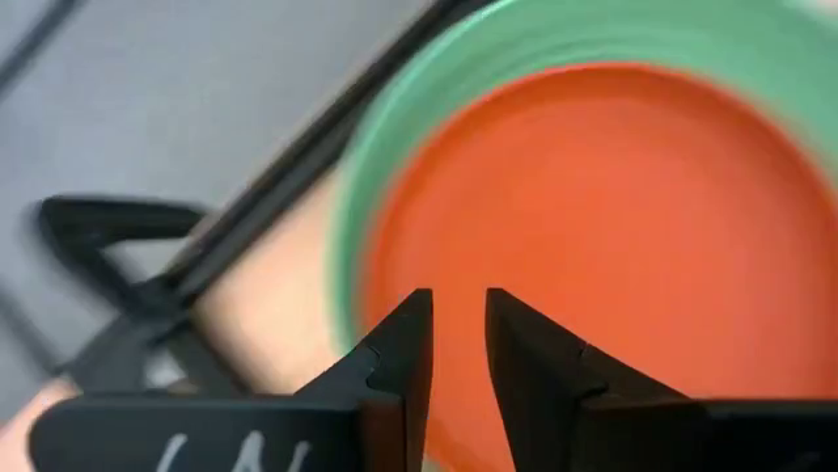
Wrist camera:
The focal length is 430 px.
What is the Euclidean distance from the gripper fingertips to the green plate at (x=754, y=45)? ~16.8 centimeters
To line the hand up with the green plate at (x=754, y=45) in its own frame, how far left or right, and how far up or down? 12.3 centimeters to the right / 7.2 centimeters up
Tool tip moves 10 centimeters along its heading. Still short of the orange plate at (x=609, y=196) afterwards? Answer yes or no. no
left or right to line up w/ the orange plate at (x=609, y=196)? right
